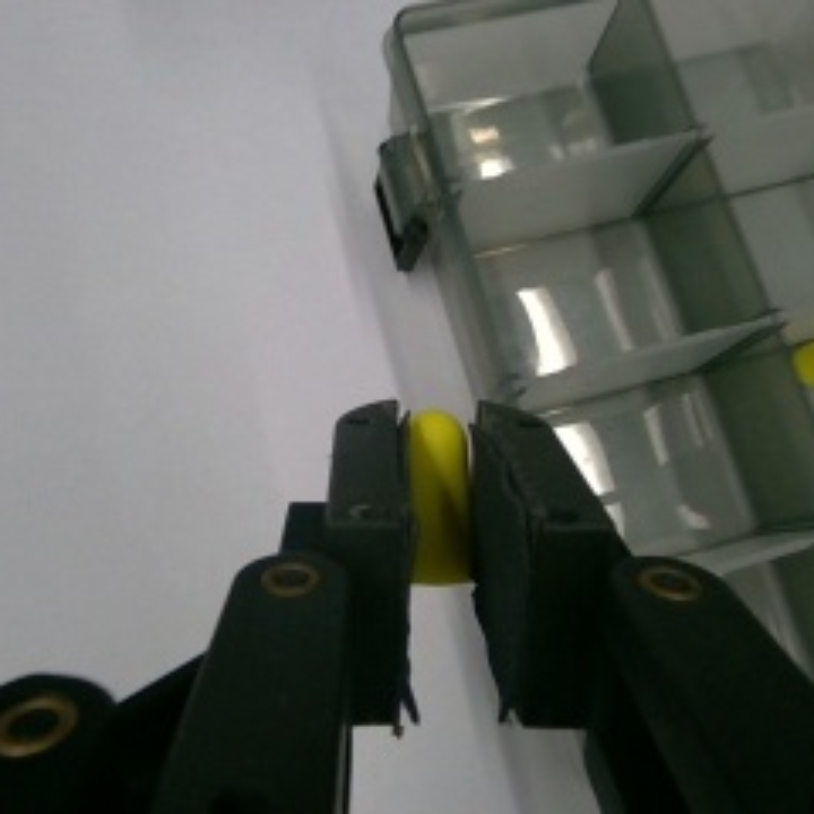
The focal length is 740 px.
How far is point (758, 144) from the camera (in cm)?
18.7
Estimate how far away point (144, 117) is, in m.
0.220
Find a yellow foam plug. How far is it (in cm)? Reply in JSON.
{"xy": [435, 432], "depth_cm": 9.7}
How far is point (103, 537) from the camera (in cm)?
19.3
